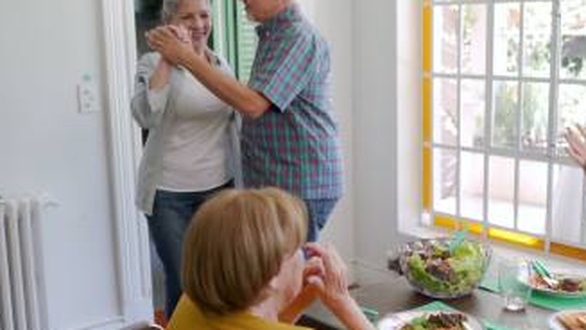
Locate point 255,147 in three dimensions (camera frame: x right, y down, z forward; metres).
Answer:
(-0.12, -0.05, 2.64)

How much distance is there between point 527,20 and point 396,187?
3.41 feet

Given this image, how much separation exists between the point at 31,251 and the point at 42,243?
7cm

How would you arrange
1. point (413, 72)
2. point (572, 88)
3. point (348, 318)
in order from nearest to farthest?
point (348, 318) → point (572, 88) → point (413, 72)

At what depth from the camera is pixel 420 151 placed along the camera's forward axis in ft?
13.1

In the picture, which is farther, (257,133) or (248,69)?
(248,69)

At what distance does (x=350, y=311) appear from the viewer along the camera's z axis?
4.75 ft

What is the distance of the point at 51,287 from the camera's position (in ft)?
10.9

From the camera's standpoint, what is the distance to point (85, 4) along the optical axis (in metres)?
3.28

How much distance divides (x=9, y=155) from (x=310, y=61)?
1329 millimetres

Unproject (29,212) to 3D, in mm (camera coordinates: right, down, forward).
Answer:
(-988, 181, 3116)

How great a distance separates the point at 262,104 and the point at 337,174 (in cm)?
37

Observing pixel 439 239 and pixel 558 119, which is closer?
pixel 439 239

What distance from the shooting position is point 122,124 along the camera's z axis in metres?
3.39

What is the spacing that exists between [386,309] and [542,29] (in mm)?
1964

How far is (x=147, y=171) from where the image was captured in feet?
9.18

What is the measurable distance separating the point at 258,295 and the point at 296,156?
1311 mm

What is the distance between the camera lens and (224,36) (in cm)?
435

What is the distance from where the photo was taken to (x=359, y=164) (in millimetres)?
4155

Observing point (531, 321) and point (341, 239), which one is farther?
point (341, 239)

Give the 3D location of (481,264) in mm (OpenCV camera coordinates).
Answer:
(452, 239, 1888)

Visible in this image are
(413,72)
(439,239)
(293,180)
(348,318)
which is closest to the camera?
(348,318)

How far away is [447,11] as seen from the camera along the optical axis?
380 centimetres
